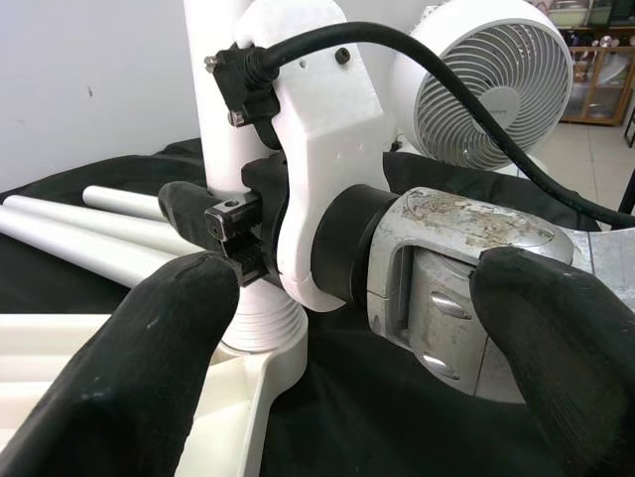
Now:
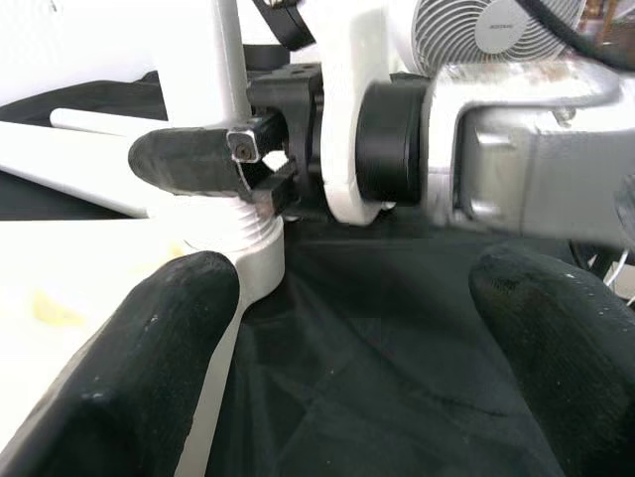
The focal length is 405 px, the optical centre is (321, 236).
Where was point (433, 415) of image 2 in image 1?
out of view
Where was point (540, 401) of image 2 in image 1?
on the gripper
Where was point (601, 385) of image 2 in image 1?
on the gripper
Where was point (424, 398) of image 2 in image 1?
out of view
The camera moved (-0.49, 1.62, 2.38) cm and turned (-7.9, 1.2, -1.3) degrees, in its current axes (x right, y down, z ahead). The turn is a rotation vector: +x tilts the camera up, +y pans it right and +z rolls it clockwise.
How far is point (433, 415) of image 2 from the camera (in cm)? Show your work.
Same point in image 1: out of view, so can't triangulate
Depth by eye ≈ 16.6 cm
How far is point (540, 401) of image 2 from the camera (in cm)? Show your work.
Same point in image 1: it moves with the camera, so can't triangulate
Depth by eye ≈ 7.4 cm
